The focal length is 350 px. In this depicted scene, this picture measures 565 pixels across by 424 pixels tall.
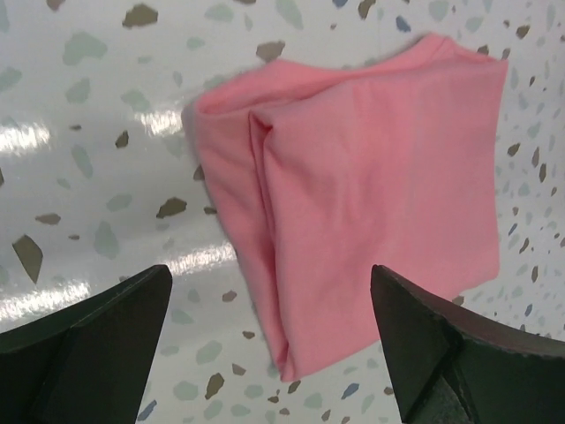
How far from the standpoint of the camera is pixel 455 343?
0.075 m

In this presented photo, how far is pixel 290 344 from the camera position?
0.798 ft

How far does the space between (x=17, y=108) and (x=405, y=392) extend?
8.43 inches

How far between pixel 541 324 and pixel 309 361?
0.352 m

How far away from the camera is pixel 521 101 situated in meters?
0.330

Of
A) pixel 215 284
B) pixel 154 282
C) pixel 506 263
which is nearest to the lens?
pixel 154 282

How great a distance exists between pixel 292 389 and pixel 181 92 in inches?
9.38

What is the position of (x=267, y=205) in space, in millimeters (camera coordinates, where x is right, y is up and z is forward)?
(-13, 6, 219)

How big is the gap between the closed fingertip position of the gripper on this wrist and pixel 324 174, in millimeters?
92

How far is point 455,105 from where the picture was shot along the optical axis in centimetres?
25.5

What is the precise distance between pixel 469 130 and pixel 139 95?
239 mm

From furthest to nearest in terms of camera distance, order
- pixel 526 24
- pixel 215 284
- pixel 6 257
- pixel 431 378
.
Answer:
pixel 526 24 > pixel 215 284 > pixel 6 257 > pixel 431 378

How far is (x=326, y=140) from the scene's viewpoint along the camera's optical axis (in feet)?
0.694

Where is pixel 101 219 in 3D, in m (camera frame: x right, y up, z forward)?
(-0.108, -0.003, 0.197)

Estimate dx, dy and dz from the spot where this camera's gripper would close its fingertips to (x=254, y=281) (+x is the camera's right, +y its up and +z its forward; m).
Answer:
(-0.015, -0.021, 0.087)

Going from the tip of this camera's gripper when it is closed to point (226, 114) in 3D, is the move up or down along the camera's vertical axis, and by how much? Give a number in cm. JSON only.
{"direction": "up", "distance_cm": 7.9}

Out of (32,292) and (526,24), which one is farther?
(526,24)

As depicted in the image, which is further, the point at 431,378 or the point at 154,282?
the point at 154,282

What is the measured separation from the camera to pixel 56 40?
6.80 inches

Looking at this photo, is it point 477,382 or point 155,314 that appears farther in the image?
point 155,314

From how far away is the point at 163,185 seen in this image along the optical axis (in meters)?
0.208

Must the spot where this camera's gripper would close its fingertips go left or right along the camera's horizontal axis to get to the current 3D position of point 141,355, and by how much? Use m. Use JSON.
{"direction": "left", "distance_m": 0.042}

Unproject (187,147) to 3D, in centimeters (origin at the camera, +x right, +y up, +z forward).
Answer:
(-6.1, 4.1, 20.9)

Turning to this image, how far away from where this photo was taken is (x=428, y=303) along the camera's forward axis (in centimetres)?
9.8

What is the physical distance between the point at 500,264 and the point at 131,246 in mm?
363

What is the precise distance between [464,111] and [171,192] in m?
0.222

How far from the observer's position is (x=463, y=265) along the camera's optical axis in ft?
0.973
